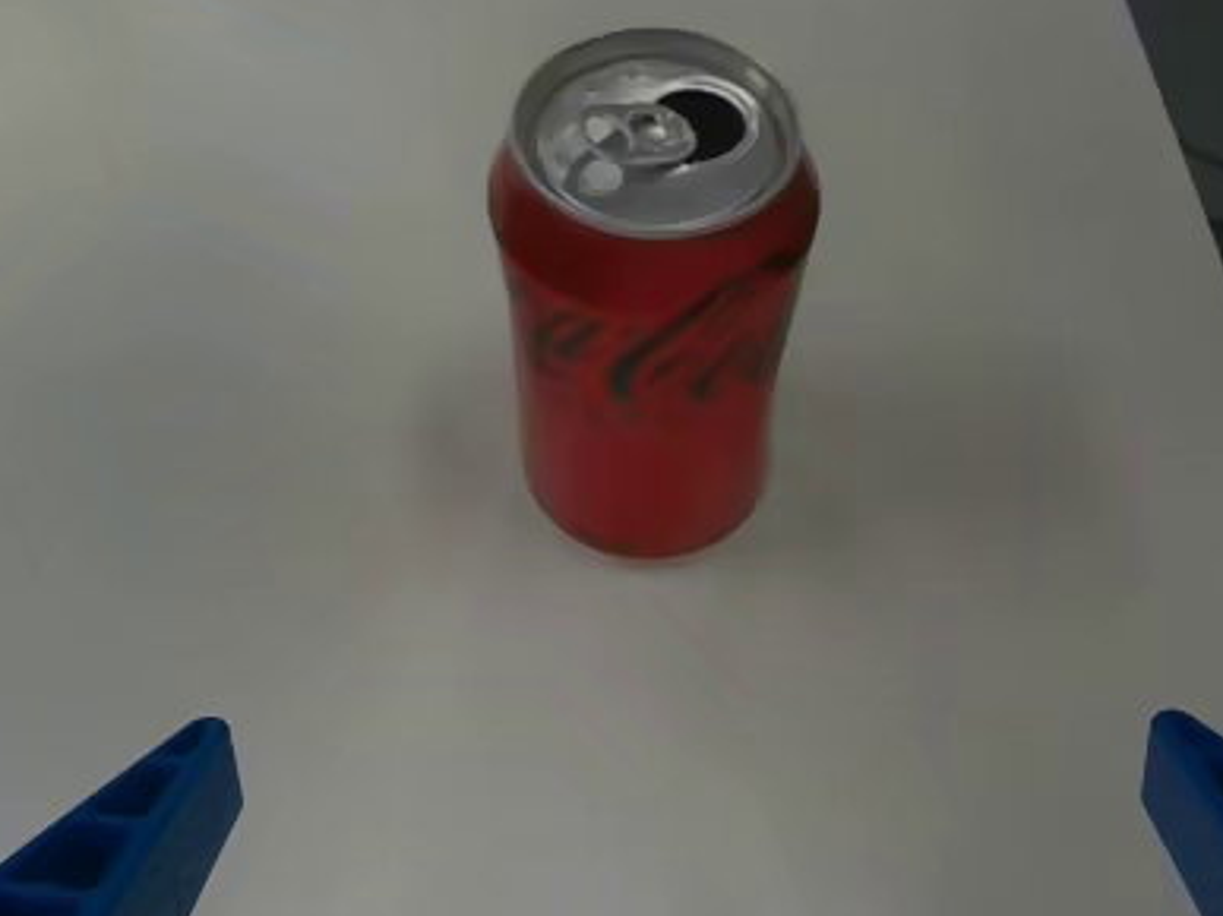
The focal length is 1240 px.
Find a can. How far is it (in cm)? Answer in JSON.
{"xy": [652, 295], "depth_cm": 22.6}
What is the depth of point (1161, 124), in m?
0.42
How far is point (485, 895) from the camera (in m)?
0.27
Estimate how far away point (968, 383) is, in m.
0.35
